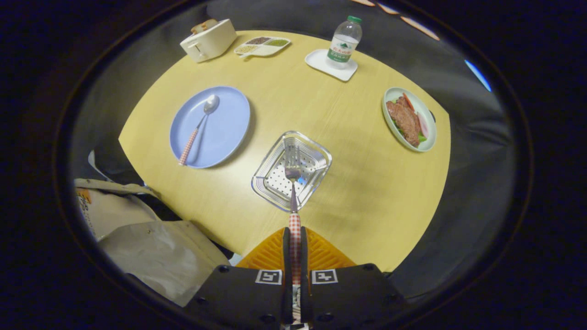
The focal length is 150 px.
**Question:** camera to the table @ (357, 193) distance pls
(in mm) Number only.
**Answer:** 288

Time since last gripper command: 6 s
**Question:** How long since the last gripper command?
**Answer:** 6 s

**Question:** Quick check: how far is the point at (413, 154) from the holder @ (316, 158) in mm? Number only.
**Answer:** 260

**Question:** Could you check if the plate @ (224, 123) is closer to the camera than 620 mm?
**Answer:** yes

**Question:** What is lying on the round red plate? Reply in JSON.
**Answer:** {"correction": "the round plate is blue, not red", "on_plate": "a spoon"}

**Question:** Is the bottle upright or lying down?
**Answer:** The bottle is standing upright.

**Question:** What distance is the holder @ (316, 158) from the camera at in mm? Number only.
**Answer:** 289

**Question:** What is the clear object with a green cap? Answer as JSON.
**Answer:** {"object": "bottle"}

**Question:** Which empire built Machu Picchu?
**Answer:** The Inca Empire

